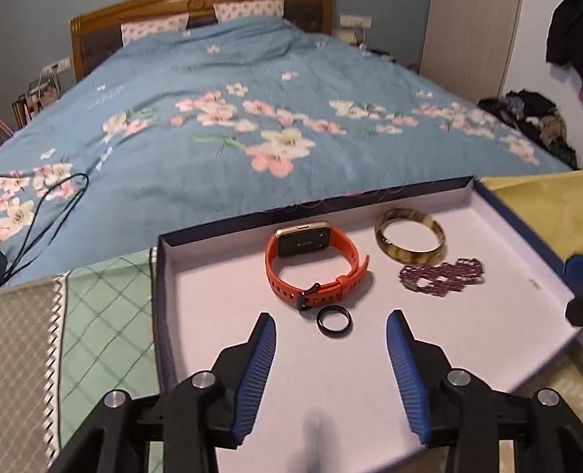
In camera coordinates, the orange watch at (315, 264) has a depth of 9 inches.
The range from the camera to the blue flowered quilt at (226, 81) is 31 inches.
The camera is separated from the spot at pixel (334, 51) by 53 inches.
The range from the camera to the spot at pixel (422, 63) is 87 inches.
The front-to-back separation from the spot at pixel (176, 276) back to the spot at pixel (406, 65) is 79 inches.
Looking through the camera, the spot at pixel (510, 378) is about 6 inches away.
The distance of the orange watch at (315, 264) from the tray at (505, 238) is about 7 inches.
